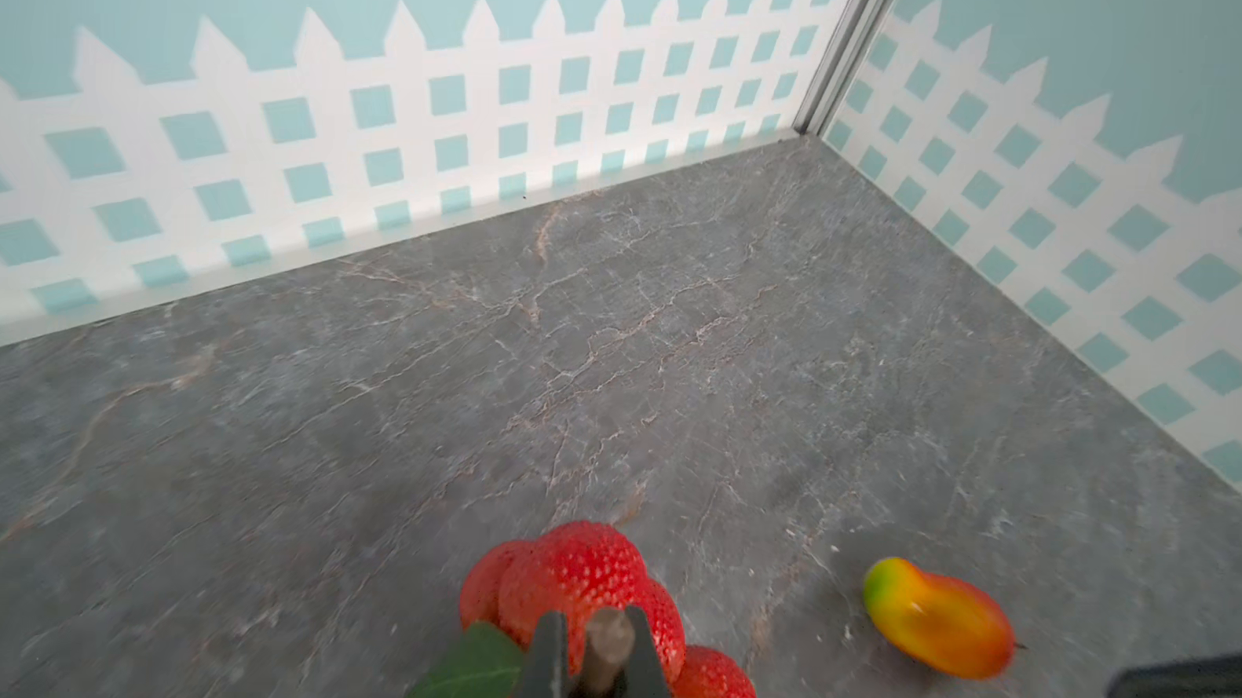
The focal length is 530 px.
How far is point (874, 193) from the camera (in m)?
0.599
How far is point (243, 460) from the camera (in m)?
0.326
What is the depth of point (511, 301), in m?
0.430
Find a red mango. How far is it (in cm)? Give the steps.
Pixel: (936, 615)
Opposite edges: (922, 661), (952, 579)
Size in the image = sqrt((952 - 922)^2 + (661 - 579)^2) = 87 px
Real size ≈ 4.5 cm
Distance from the camera = focal length * real size / size in the image = 530 * 4.5 / 87 = 27.4 cm
